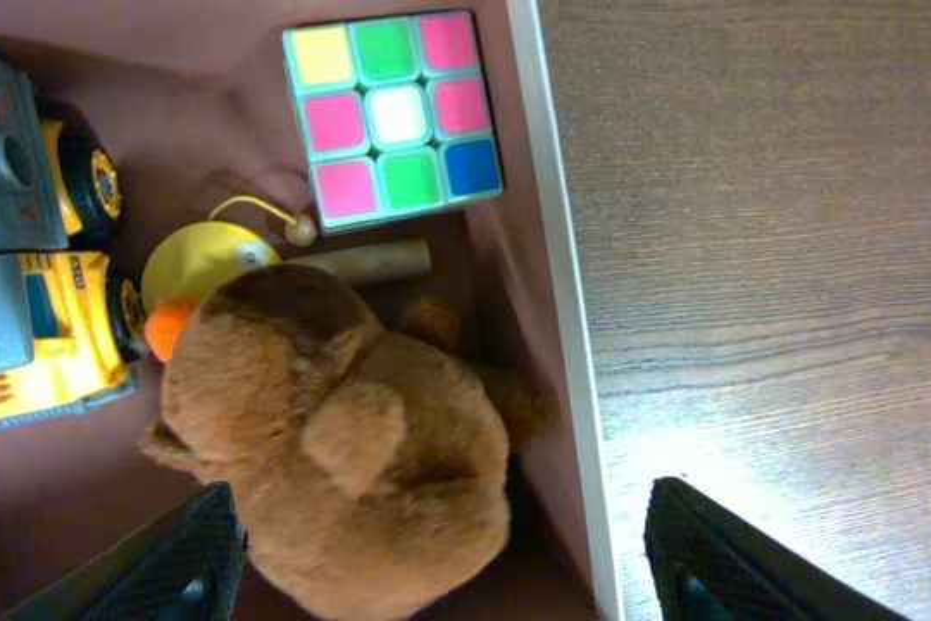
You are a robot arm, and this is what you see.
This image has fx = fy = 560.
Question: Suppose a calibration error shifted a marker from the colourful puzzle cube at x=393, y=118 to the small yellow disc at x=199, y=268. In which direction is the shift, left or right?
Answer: Left.

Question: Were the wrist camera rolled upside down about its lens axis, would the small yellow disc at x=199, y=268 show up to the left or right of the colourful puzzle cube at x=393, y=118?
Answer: Right.

